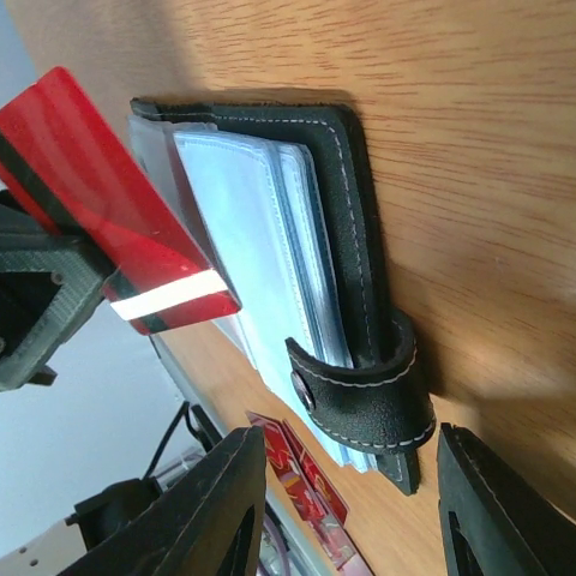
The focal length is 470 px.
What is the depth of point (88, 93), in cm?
28.2
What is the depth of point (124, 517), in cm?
42.8
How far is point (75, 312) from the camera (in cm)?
16.8
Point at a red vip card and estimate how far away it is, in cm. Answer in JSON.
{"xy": [48, 144], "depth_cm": 13.6}
